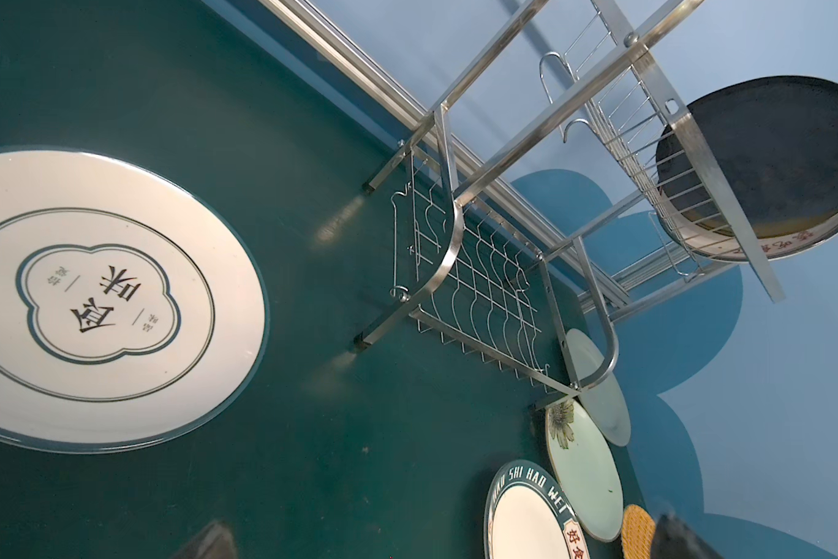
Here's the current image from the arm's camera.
the cream plate at 69,317 lateral displacement from the gripper axis (centimeters; positive means right): -22.7
TCP approach offset of the cream plate at 69,317 (centimeters): 15.3
